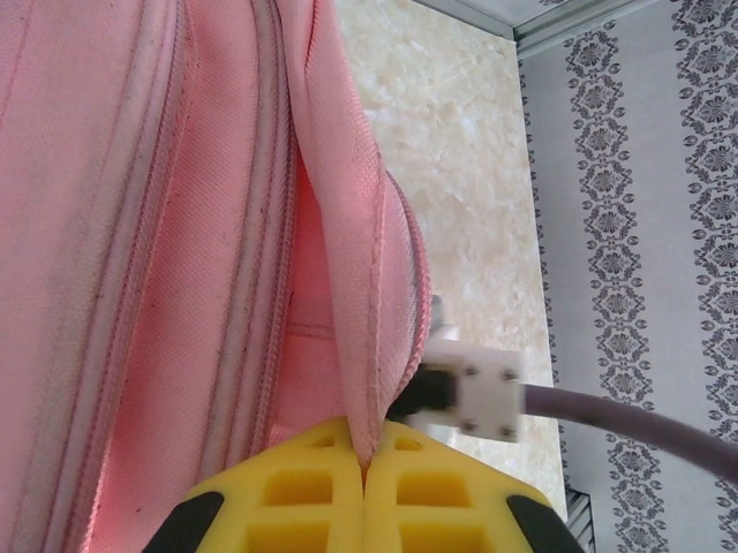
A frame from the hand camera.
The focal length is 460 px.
Is the surface at (97, 290) more than 0.17 metres from where the picture was taken?
No.
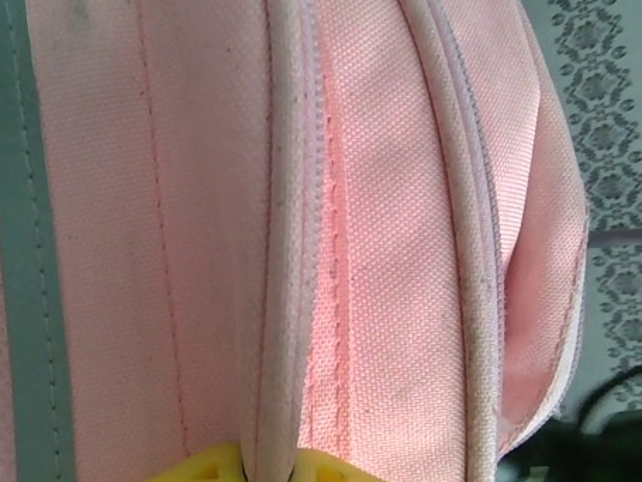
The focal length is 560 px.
Is the surface at (113, 110) more than 0.06 metres from where the picture was taken?
Yes.
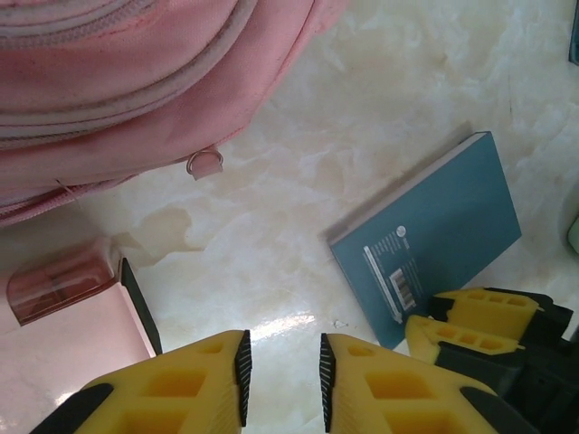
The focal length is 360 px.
Is the surface at (511, 194) more than 0.6 metres from where the picture was taken?
No.
